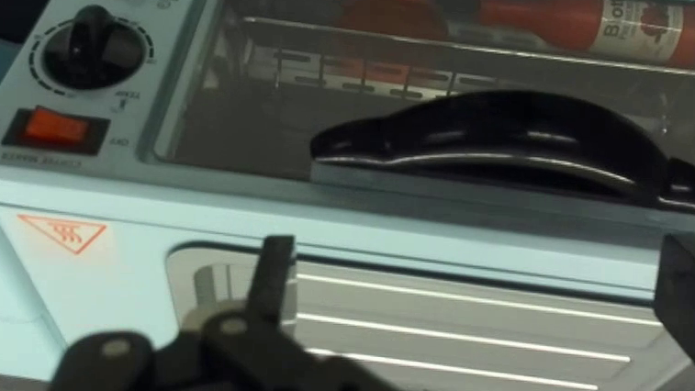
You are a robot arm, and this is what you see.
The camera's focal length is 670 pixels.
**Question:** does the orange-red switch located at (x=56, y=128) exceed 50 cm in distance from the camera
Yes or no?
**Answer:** no

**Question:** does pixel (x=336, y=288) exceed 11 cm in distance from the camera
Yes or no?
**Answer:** yes

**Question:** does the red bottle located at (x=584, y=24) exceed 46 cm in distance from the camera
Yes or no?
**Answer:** no

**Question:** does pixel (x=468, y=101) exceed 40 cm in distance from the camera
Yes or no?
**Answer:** no

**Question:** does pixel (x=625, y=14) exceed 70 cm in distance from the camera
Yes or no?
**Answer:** no

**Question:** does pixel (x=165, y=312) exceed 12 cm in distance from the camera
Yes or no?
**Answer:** yes

